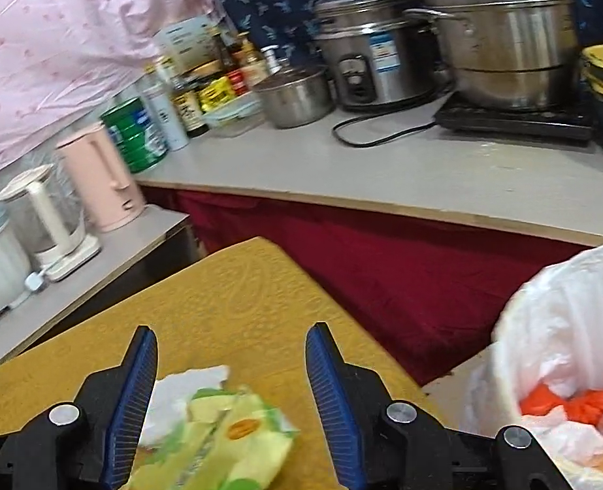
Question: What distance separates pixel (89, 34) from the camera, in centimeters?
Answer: Around 88.4 centimeters.

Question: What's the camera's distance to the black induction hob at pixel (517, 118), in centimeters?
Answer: Depth: 54.1 centimeters.

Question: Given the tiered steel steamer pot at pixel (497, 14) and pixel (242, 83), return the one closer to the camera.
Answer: The tiered steel steamer pot at pixel (497, 14) is nearer the lens.

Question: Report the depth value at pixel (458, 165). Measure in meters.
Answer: Maybe 0.559 meters.

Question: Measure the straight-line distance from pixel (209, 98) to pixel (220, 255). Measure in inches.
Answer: roughly 26.5 inches

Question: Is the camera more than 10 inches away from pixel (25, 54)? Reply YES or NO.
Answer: YES

